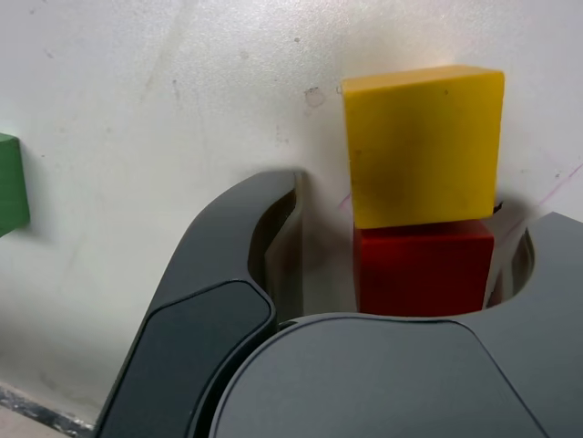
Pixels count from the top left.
How far into the scene is point (344, 44), counting from the camera, in metres?

0.114 m

how far is it point (541, 192) to point (124, 294)
Give it in metres.

0.183 m

Where in the image can you see a yellow cube?

(424, 146)

